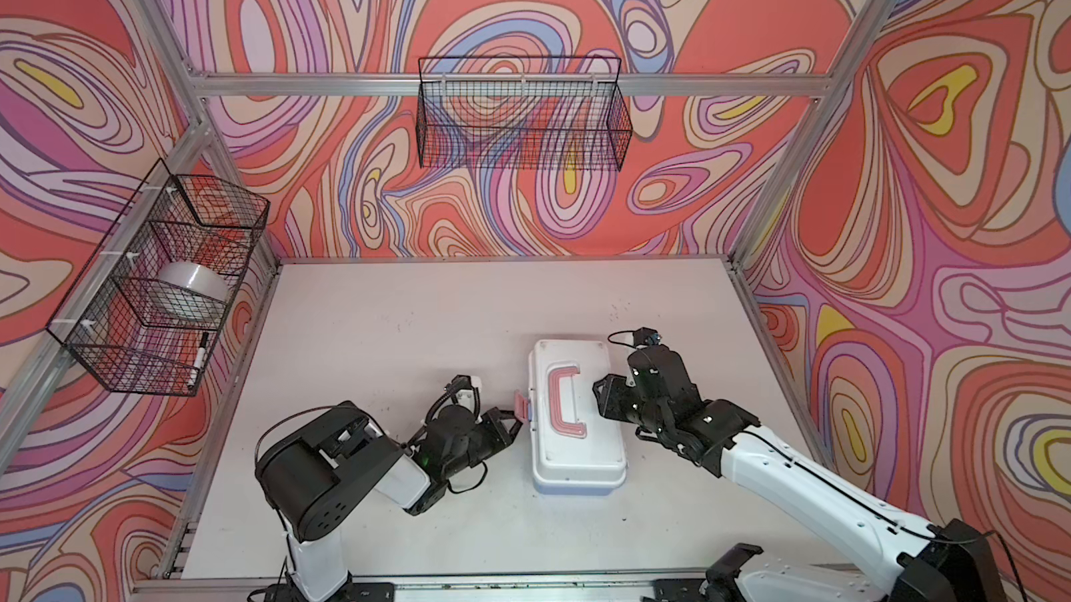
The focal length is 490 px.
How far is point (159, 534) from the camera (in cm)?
82.9
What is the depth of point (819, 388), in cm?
98.7
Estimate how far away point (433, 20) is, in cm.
86.7
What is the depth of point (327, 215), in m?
1.178
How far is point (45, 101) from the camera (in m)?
0.632
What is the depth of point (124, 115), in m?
0.771
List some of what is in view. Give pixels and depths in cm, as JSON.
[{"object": "white blue plastic tool box", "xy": [577, 449], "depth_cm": 79.0}, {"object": "grey duct tape roll", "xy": [203, 280], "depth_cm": 75.1}]
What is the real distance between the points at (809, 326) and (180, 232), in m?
1.184
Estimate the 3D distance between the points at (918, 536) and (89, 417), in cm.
98.4
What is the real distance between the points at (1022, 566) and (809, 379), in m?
0.447
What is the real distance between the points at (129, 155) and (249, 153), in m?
0.279
